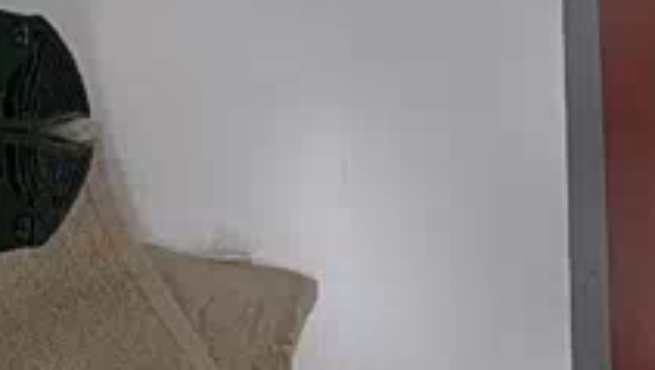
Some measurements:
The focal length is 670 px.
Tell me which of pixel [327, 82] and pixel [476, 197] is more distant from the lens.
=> pixel [476, 197]
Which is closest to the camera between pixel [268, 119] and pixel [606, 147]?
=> pixel [268, 119]
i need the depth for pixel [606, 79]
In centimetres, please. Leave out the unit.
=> 218.2
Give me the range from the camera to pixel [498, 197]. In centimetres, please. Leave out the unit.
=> 45.0
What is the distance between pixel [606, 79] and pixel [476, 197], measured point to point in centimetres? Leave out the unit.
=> 195.9
